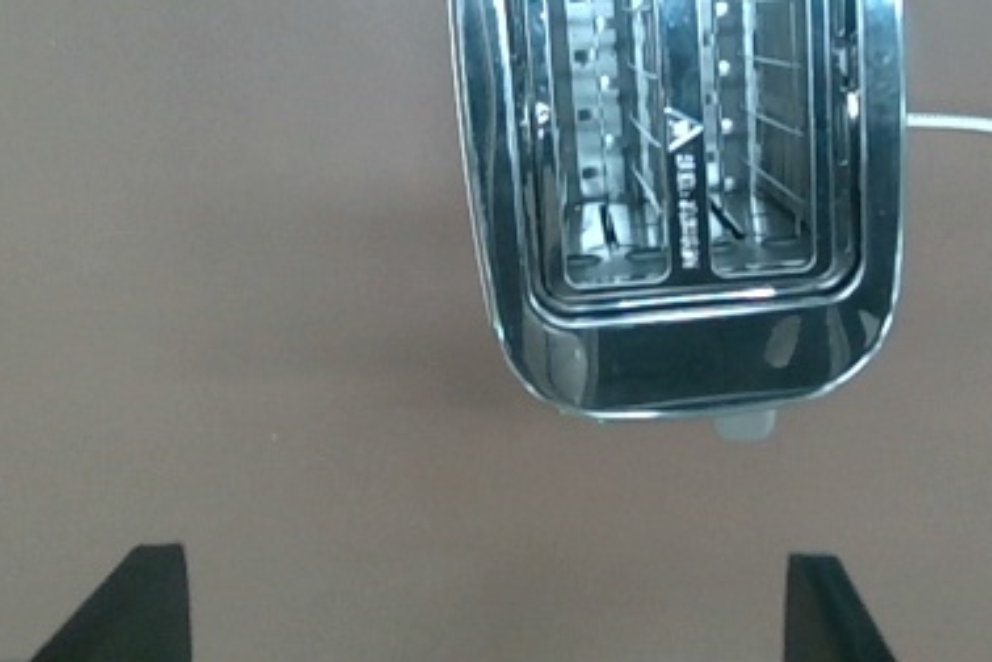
required lateral move for the toaster at (675, 45) = Right.
sensor-to-toaster at (675, 45) distance = 348 mm.
up-down alignment to the toaster at (675, 45), tool frame = 93 mm up.
